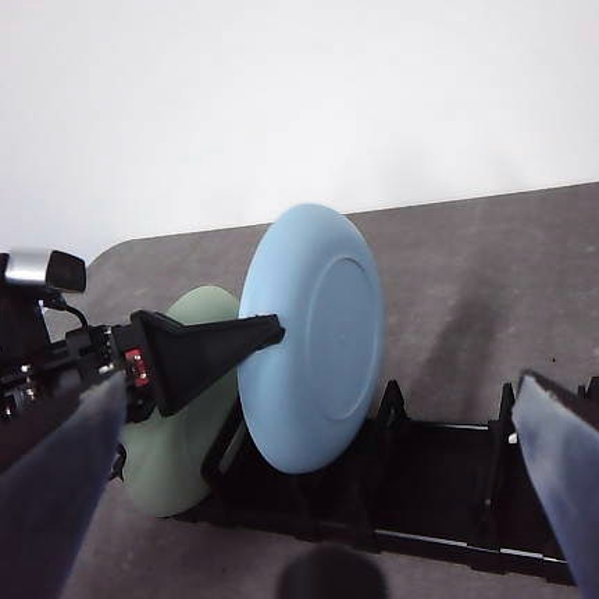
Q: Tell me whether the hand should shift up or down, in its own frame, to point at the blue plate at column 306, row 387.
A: Go down.
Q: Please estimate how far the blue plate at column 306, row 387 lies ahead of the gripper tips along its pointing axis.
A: Estimated 9 in.
